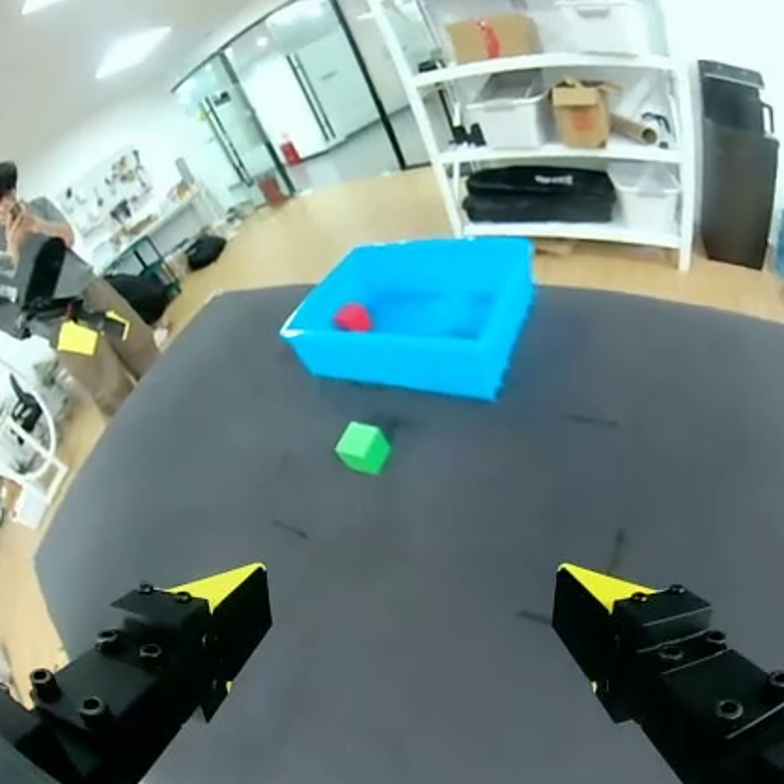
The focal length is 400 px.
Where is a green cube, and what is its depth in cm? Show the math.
Pixel: (364, 448)
Edge pixels: (342, 437), (387, 460)
Span in pixels = √((387 − 342)² + (460 − 437)²) = 51 px
True span ≈ 4.3 cm
Distance from the camera = focal length × true span ÷ span in pixels = 400 × 4.3 ÷ 51 = 33.7 cm
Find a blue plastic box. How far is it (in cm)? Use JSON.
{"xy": [448, 303], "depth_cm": 44.2}
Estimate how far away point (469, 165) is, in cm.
179.3
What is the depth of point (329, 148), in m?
3.08
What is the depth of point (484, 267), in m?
0.40
